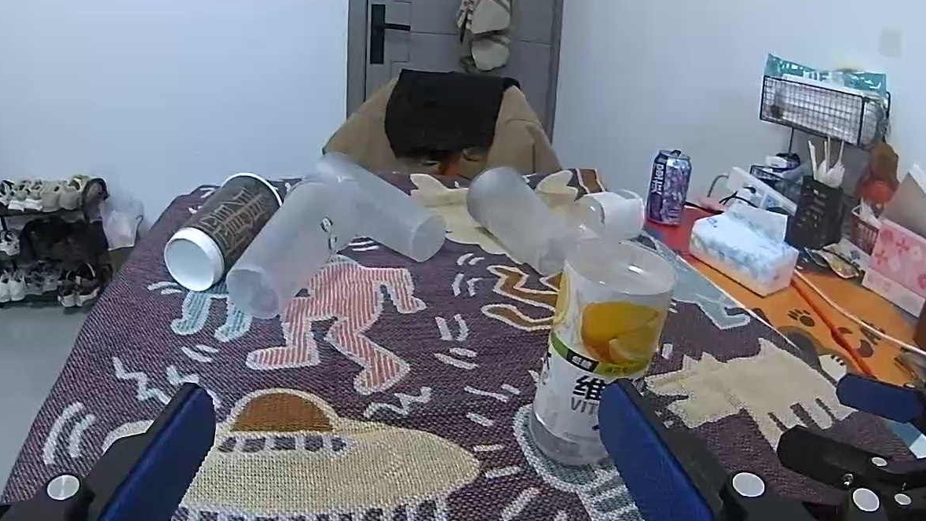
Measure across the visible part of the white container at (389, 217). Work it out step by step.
Real span: about 7.0 cm
Edges: (359, 235), (391, 184)
Span in the image = sqrt((391 - 359)^2 + (235 - 184)^2) = 60 px
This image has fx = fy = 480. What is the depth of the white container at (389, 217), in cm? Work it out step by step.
Distance from the camera = focal length * real span / span in the image = 480 * 7.0 / 60 = 56.0 cm
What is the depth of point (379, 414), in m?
0.306
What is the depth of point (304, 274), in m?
0.446
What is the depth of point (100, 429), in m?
0.257
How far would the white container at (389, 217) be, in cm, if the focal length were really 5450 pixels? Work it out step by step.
Distance from the camera = focal length * real span / span in the image = 5450 * 7.0 / 60 = 635.8 cm
